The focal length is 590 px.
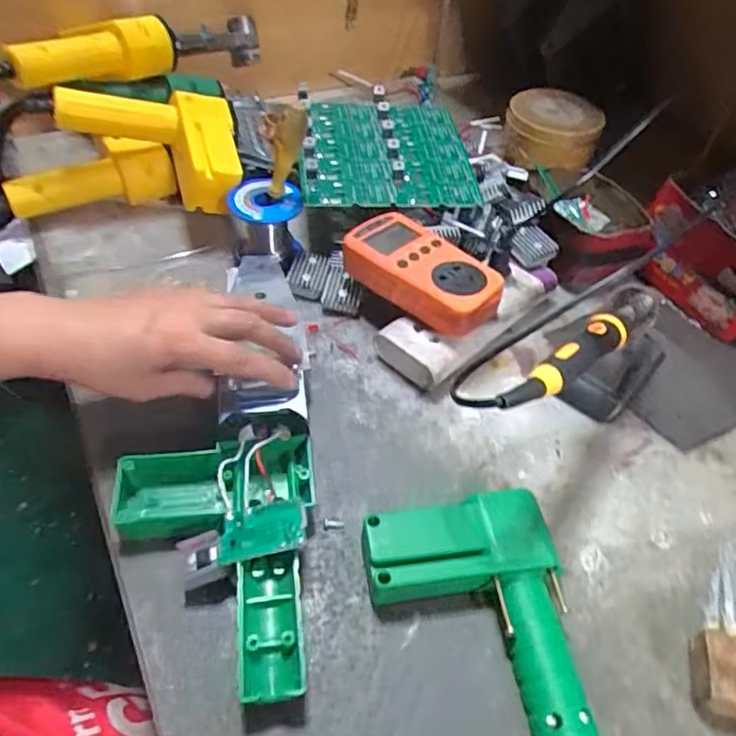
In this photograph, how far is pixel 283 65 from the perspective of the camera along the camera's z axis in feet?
3.203

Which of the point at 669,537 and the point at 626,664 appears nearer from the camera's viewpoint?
the point at 626,664

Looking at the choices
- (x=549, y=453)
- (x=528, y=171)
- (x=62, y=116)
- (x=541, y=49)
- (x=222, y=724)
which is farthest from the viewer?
(x=541, y=49)

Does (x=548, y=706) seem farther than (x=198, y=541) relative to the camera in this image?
No

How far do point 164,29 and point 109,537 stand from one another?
1.503 feet

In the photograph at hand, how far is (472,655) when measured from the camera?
0.333 m

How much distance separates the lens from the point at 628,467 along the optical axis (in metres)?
0.426

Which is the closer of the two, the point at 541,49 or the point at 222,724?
the point at 222,724

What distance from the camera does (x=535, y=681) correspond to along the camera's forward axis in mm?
313

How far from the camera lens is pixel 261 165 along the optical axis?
0.555m

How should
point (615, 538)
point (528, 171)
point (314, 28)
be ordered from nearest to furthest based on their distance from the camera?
point (615, 538) → point (528, 171) → point (314, 28)

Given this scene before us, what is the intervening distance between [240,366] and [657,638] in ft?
0.984

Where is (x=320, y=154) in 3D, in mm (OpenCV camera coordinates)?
(-44, -198, 543)

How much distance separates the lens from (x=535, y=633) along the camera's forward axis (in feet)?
1.065

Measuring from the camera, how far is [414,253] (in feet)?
1.515

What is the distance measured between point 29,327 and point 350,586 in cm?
24.6

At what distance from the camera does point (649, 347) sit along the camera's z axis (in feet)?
1.581

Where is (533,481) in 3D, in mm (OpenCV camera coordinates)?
(116, 80, 411)

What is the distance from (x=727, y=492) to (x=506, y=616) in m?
0.206

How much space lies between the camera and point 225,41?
2.090 ft

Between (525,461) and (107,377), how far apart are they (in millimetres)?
286

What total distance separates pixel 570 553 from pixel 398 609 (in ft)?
0.392

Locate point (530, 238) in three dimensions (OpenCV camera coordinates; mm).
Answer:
(143, -114, 514)
